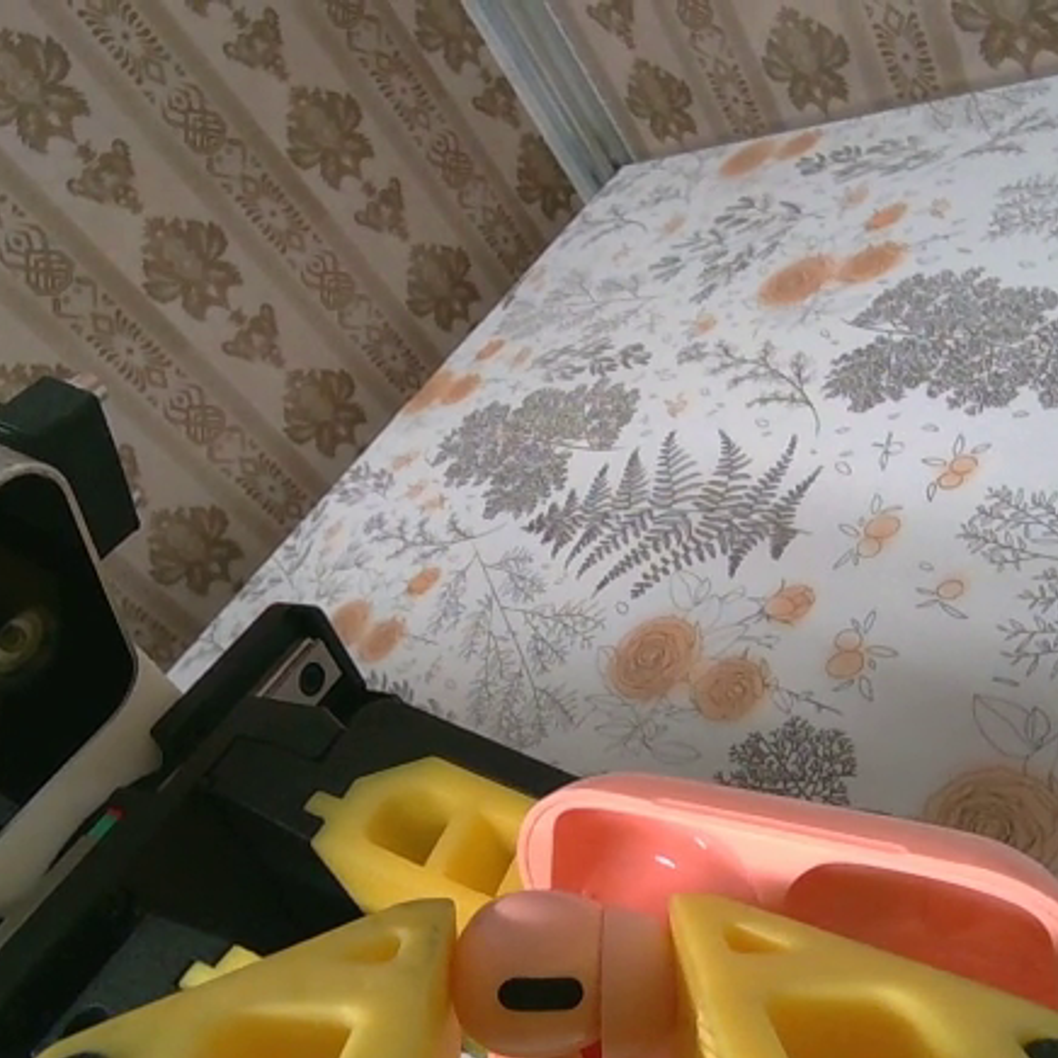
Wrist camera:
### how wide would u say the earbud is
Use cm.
1.9

